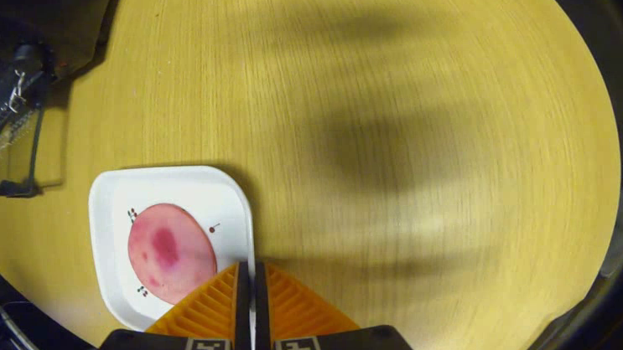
Input: What depth would a depth sensor at the camera report for the white square plate @ <115, 220>? Roughly is fine.
Output: Approx. 175 mm
Input: please estimate depth for the point at <112, 136>
Roughly is fine.
Output: Approx. 184 mm
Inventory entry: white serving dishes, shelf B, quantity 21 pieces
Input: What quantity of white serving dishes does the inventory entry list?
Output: The entry lists 21 pieces.
Input: Please report the distance between the lens and the wooden table @ <382, 95>. Roughly is fine.
Output: Approx. 141 mm
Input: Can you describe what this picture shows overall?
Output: A gripper with orange ribbed fingers is reaching to the edge of a white, rounded-square dish on a light wooden surface. A pink oval item with a darker reddish patch sits in the dish. Dark objects are partly visible around the edges of the view.
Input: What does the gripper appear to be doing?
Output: It appears to be gripping the rim of the white dish, perhaps to move it.
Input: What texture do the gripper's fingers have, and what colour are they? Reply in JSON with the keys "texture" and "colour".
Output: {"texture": "ribbed", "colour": "orange"}
